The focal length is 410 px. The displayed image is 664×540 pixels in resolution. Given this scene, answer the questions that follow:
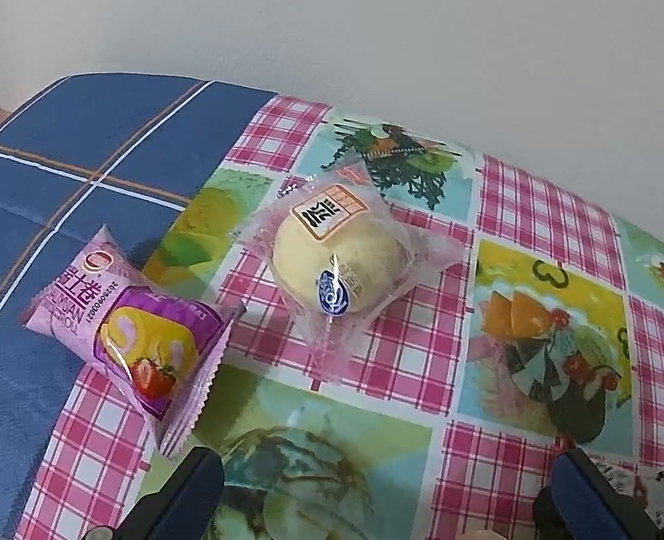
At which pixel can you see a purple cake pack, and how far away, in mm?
(134,330), 136 mm

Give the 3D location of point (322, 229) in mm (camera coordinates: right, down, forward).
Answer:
(-4, -16, 161)

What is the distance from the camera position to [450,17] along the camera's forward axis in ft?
0.841

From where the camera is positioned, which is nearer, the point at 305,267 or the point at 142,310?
the point at 142,310

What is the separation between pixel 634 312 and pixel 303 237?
227 mm

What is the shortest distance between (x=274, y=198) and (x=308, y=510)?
6.77 inches

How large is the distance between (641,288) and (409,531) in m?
0.243

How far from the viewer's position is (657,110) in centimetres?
23.2

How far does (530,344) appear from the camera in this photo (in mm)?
195

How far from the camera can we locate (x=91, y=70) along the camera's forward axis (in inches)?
14.24

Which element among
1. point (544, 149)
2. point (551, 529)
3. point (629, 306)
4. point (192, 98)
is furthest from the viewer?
point (192, 98)

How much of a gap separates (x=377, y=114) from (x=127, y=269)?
23.7cm

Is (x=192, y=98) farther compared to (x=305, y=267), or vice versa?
(x=192, y=98)

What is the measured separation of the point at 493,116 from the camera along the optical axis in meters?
0.290

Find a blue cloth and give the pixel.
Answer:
(25, 195)

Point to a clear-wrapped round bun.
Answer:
(341, 265)

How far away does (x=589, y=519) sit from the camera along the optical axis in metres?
0.067

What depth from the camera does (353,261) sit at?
15.7cm

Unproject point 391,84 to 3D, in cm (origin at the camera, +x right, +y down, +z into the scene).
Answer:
(4.3, -15.1, 30.1)

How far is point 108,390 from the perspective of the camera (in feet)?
0.520
